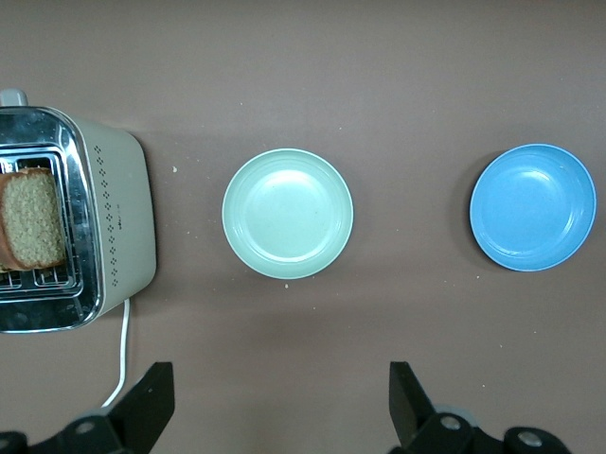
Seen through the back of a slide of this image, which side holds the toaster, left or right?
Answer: Right
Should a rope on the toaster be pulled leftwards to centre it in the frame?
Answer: No
